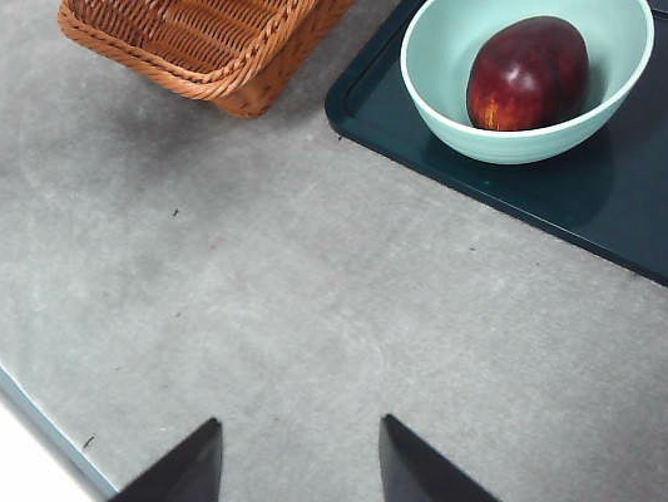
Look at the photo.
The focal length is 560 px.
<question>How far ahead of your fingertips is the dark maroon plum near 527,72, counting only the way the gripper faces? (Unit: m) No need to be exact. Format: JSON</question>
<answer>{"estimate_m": 0.20}</answer>
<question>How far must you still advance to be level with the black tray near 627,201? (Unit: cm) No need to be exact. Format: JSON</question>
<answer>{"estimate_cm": 19}</answer>
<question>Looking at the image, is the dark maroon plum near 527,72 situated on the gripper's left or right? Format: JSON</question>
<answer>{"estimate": "right"}</answer>
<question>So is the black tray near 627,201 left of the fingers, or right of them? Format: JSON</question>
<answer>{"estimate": "right"}</answer>
